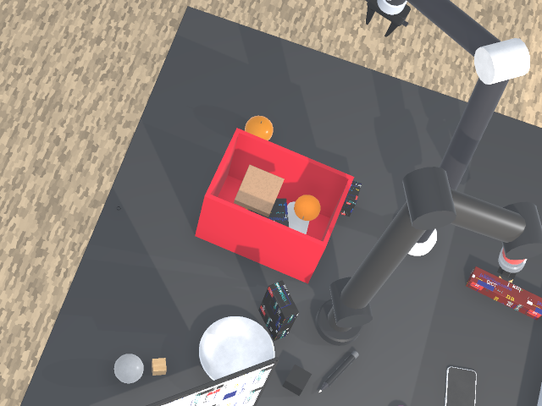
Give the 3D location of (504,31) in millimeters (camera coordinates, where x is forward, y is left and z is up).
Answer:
(4198, -832, 611)

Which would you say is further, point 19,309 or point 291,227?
point 19,309

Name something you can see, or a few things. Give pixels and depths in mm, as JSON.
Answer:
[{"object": "box", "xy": [258, 190], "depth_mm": 2771}, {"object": "ball", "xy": [129, 368], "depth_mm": 2640}]

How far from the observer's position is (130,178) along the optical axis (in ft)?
9.593

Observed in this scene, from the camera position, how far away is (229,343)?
2.768m

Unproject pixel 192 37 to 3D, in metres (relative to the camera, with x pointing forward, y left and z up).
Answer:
(3.137, 0.209, 0.441)

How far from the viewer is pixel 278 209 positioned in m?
2.819

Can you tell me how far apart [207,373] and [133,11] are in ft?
5.539

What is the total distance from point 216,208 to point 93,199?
1.029m

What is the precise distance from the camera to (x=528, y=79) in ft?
13.525

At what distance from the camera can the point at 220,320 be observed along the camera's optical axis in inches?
108.57

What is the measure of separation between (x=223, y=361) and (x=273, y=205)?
0.384m

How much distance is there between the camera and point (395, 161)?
306.7 cm

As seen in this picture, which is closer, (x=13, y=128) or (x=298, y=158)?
(x=298, y=158)

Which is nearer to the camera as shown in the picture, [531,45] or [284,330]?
[284,330]

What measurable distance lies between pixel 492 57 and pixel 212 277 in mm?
917

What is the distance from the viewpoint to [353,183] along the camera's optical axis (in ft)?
9.628

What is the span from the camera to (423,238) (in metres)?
2.908
